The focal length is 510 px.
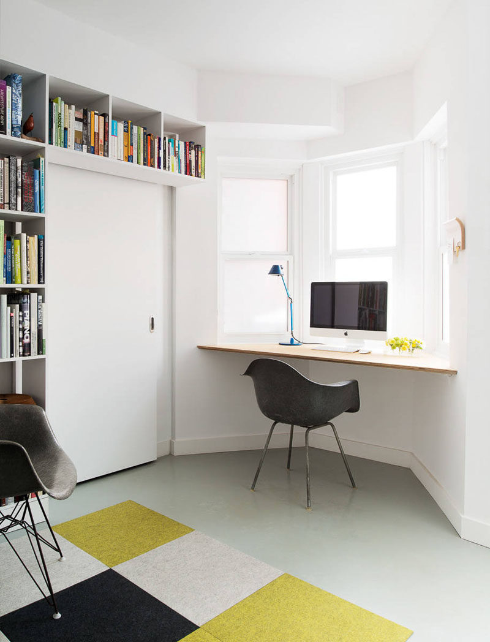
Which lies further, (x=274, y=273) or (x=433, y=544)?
(x=274, y=273)

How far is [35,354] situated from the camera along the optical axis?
2762 millimetres

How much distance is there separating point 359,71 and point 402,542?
123 inches

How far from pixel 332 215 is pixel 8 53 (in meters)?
2.49

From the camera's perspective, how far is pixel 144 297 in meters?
3.69

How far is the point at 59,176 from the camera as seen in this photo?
10.4 feet

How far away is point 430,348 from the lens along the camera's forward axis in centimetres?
360

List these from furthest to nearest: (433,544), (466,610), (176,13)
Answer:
(176,13) → (433,544) → (466,610)

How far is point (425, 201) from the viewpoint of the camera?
3670 millimetres

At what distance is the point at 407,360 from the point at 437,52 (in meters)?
1.87

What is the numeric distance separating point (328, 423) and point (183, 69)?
2646mm

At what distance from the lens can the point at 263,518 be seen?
2807 millimetres

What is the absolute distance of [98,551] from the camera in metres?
2.43

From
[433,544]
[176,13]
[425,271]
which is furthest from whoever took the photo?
[425,271]

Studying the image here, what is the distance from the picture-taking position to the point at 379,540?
2.58 m

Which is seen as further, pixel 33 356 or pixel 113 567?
pixel 33 356

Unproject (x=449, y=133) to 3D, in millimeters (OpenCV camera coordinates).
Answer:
(1152, -1059, 2883)

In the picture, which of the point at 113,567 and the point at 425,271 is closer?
the point at 113,567

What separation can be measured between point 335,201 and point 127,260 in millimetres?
1745

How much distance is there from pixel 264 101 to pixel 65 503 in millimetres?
3060

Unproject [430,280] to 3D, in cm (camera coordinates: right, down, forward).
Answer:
(132, -29, 365)

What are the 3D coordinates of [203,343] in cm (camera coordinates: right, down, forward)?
(-33, 18, 399)

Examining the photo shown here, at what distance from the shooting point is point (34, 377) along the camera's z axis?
9.41 feet
